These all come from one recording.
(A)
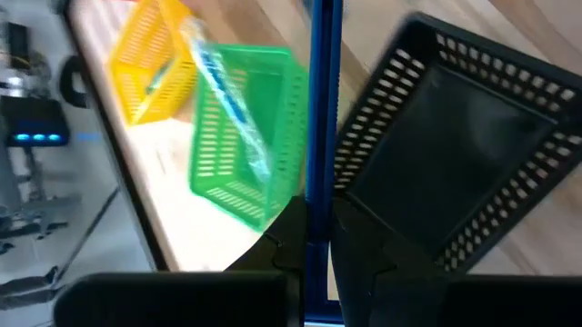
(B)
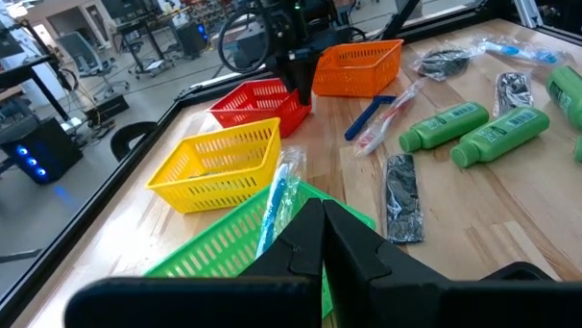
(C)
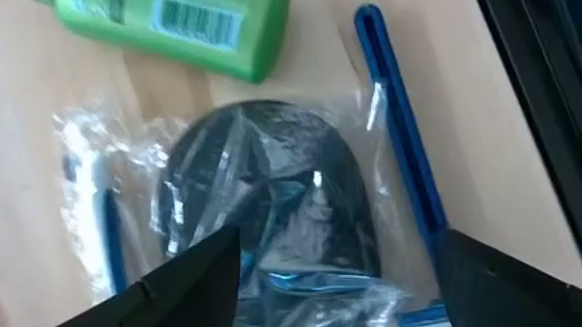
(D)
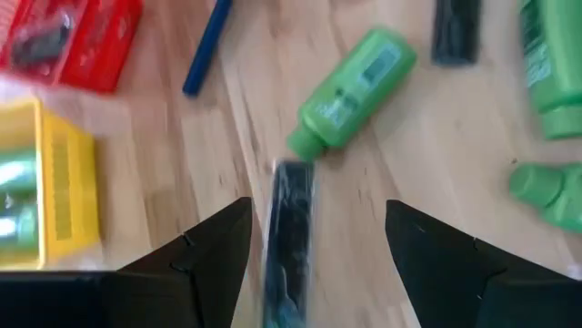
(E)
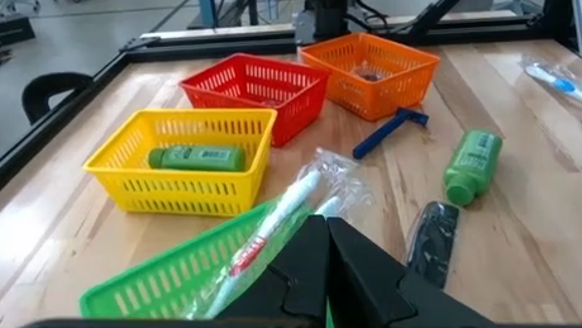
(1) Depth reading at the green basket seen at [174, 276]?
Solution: It's roughly 26.6 cm from the lens.
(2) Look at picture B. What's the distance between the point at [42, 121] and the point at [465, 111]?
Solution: 343.5 cm or so.
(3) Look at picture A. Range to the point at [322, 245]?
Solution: It's about 9.3 cm away.
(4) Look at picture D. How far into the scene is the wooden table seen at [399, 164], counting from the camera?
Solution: 19.3 cm from the camera.
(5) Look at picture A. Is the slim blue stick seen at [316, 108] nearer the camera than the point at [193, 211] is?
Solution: Yes.
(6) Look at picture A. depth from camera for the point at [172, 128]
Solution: 41.8 cm.
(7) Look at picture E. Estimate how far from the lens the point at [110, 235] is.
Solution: Roughly 36.2 cm from the viewpoint.
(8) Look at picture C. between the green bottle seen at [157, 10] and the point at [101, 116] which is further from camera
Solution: The point at [101, 116], it's more distant.
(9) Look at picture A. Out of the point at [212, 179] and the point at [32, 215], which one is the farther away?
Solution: The point at [32, 215], I'd say.
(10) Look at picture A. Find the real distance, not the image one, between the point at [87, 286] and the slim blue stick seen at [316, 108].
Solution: Straight line: 7.3 cm.
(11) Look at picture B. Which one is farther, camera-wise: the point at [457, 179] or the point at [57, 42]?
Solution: That would be the point at [57, 42].
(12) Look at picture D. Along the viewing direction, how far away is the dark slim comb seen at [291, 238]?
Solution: 19.7 cm.
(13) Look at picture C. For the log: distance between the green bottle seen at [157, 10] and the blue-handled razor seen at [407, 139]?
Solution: 10.1 cm
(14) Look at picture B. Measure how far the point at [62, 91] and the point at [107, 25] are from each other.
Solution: Best guess: 100.3 cm.
